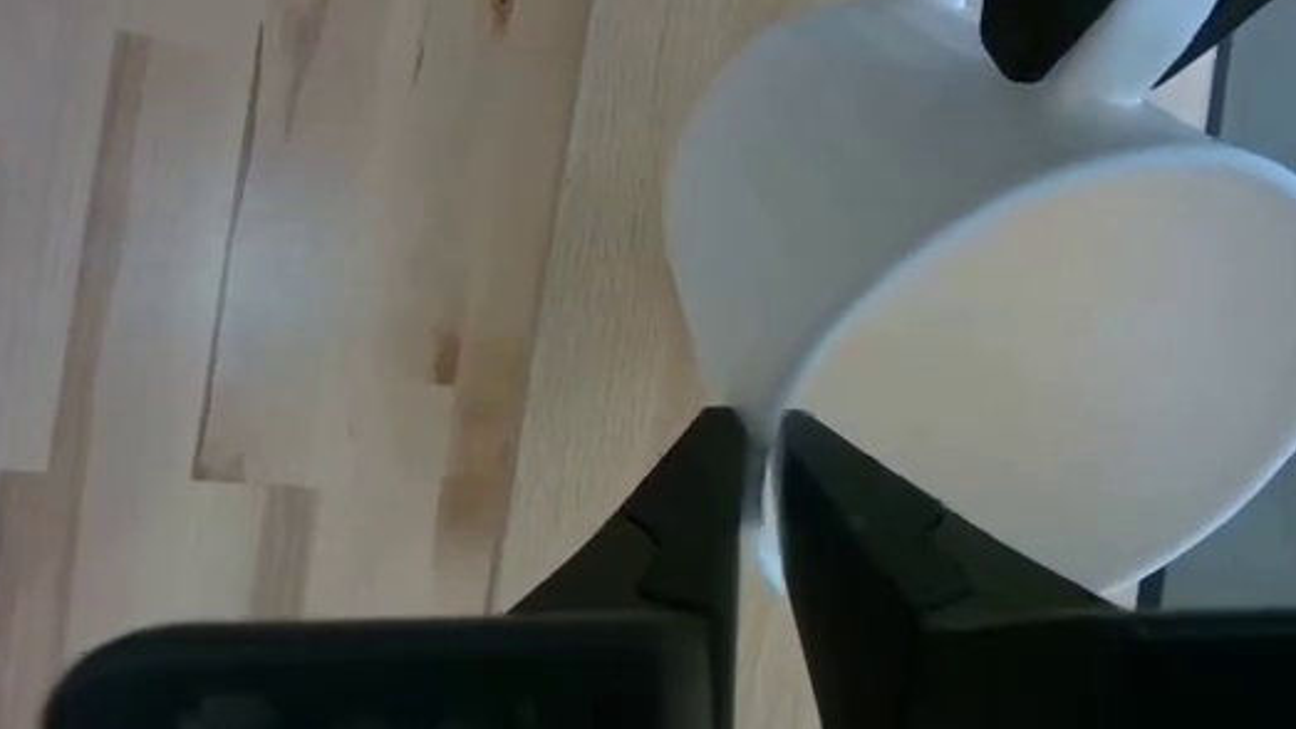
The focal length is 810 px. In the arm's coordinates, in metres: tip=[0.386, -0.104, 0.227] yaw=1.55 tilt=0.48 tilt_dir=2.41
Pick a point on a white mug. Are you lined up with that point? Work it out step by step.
White mug: at (952, 331)
Where the gripper would land: (540, 356)
Offset right in the image ~ 0.051 m
Offset up in the image ~ 0.015 m
Image right, in the arm's axes = (cos(yaw), sin(yaw)) = (cos(1.55), sin(1.55)) = (0.021, 1.000)
Image up, in the arm's axes = (-sin(yaw), cos(yaw)) = (-1.000, 0.021)
Move = offset right * image right + offset up * image up = 0.051 * (0.021, 1.000) + 0.015 * (-1.000, 0.021) = (-0.014, 0.051) m
Goal = tip + move = (0.386, -0.104) + (-0.014, 0.051) = (0.372, -0.053) m
Distance to move = sqrt((-0.014)**2 + 0.051**2) = 0.053 m
Lined up (within 0.02 m)? 0.053 >= 0.02, so no
